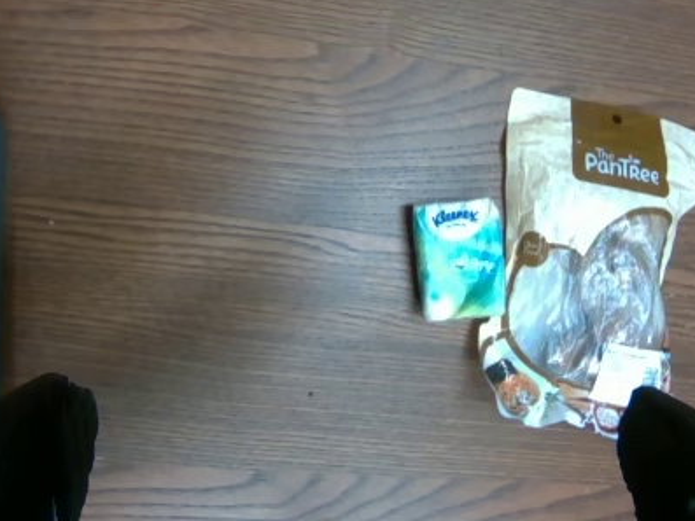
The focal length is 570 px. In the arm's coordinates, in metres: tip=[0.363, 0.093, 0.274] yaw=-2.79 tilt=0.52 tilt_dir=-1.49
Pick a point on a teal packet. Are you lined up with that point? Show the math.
Teal packet: pixel (459, 226)
Going straight down, the gripper lands at: (283, 277)
Error right in the picture ≈ 0.109 m
Error up in the picture ≈ 0.035 m
Picture right, in the arm's axes = (cos(yaw), sin(yaw)) = (cos(-2.79), sin(-2.79)) = (-0.939, -0.344)
Picture up, in the arm's axes = (-sin(yaw), cos(yaw)) = (0.344, -0.939)
Move = error right · picture right + error up · picture up = 0.109 · (-0.939, -0.344) + 0.035 · (0.344, -0.939) = (-0.090, -0.070) m
Target = tip + move = (0.363, 0.093) + (-0.090, -0.070) = (0.273, 0.023) m
Distance to move = √((-0.090)² + (-0.070)²) = 0.114 m
Lined up (within 0.02 m)? 0.114 ≥ 0.02, so no
